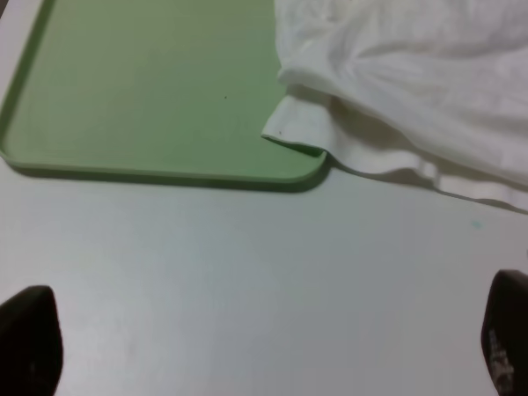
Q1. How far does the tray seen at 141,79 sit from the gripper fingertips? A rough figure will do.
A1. 0.36m.

